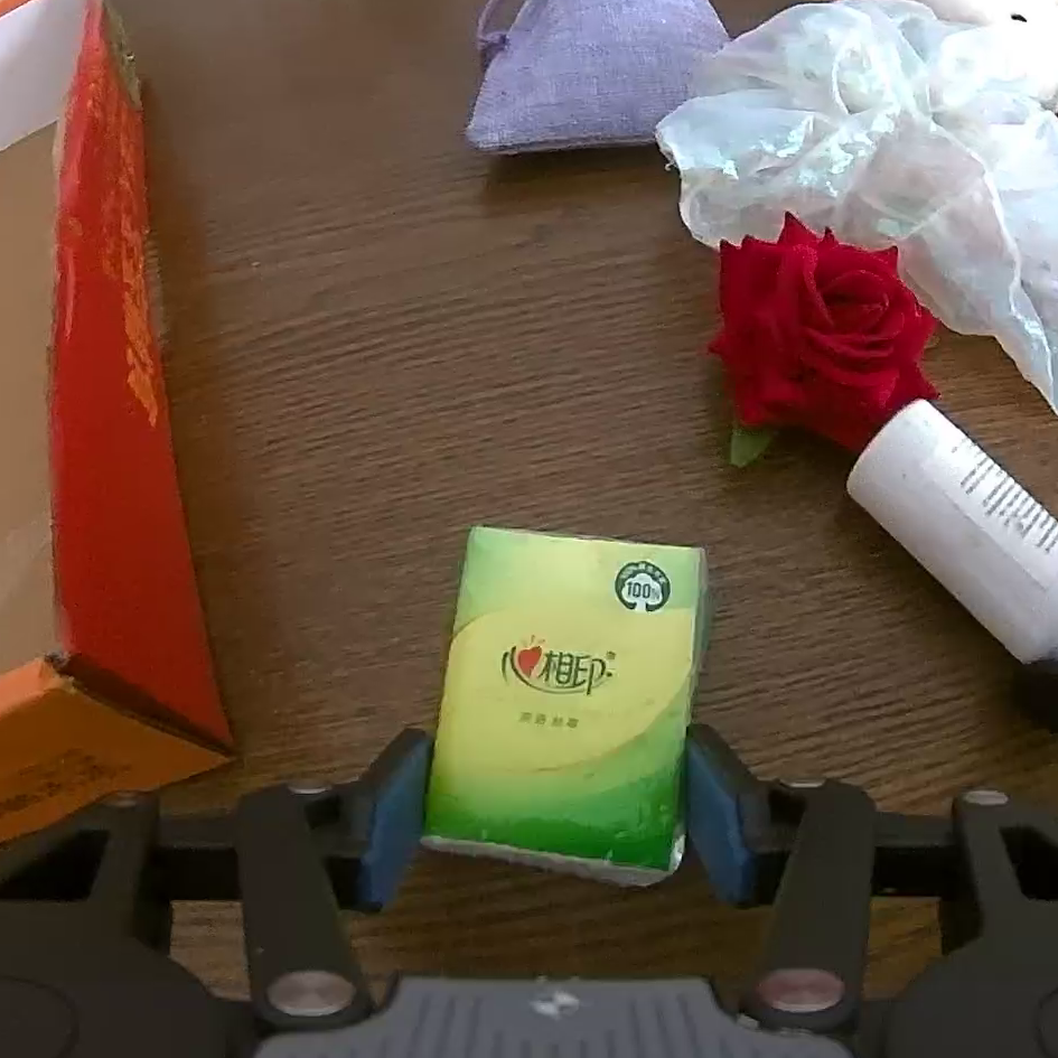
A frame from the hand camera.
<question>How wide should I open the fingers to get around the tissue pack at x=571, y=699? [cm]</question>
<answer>About 4.5 centimetres</answer>
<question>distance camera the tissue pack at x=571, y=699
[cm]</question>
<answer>About 14.8 centimetres</answer>
